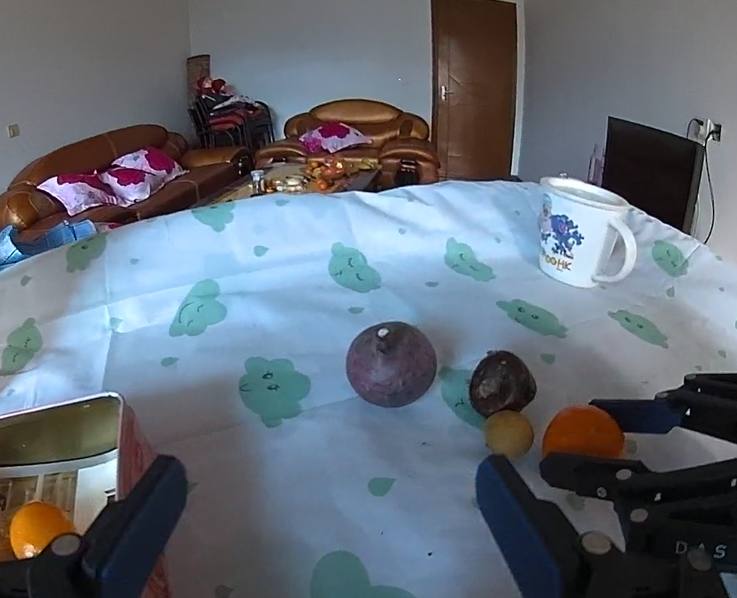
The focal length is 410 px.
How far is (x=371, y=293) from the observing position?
1.175 ft

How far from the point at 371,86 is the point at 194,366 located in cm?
421.5

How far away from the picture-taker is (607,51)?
79.86 inches

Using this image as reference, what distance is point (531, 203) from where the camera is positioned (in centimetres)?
48.6

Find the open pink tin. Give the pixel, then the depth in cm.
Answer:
[1,428], 14.8 cm

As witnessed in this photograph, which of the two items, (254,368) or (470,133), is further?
(470,133)

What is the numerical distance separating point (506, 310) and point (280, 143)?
3.424 metres

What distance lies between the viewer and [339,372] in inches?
10.27

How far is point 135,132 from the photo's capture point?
9.120 ft

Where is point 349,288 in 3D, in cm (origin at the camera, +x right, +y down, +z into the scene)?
(-1.7, -0.9, 36.5)

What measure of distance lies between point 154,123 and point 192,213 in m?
3.833

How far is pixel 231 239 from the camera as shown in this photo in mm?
368

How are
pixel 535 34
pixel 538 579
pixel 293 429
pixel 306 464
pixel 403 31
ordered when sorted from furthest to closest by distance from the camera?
pixel 403 31
pixel 535 34
pixel 293 429
pixel 306 464
pixel 538 579

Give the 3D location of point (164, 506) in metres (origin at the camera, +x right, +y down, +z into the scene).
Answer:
(-0.050, 0.050, 0.082)

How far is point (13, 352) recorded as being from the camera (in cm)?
25.9

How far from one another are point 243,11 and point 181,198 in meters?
2.713

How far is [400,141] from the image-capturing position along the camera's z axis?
3453 millimetres

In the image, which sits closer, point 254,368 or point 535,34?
point 254,368
